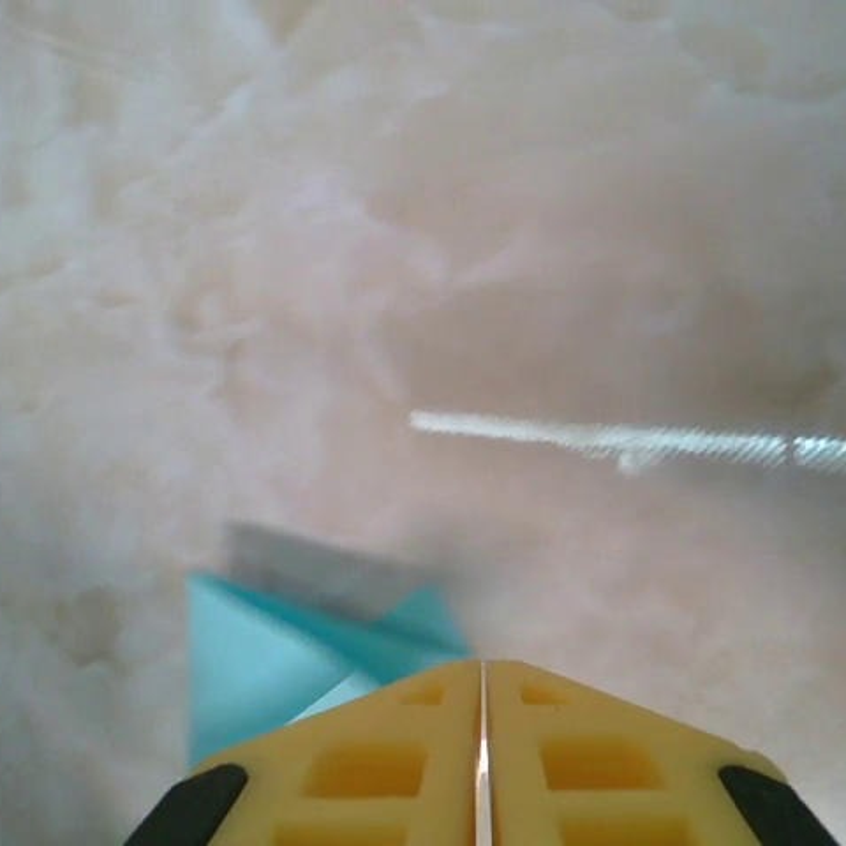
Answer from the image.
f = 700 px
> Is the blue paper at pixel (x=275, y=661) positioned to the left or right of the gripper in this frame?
Left.
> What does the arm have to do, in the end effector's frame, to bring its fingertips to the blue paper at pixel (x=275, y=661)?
Left by 51 mm; down by 53 mm; forward by 60 mm.
